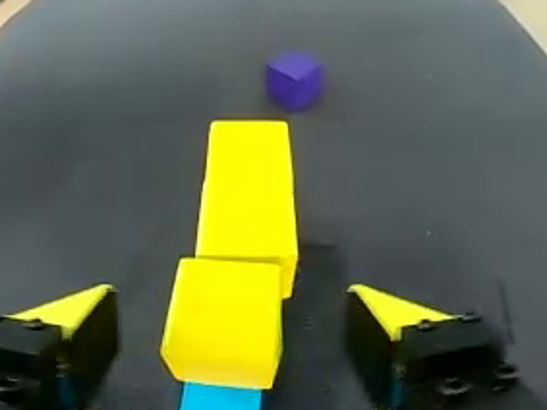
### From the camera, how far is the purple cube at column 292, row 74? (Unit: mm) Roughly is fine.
about 291 mm

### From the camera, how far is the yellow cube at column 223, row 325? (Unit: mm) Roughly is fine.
about 99 mm

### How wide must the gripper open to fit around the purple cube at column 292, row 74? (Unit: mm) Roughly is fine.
about 44 mm

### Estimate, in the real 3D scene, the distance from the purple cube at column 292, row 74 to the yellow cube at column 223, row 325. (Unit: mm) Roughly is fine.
about 220 mm

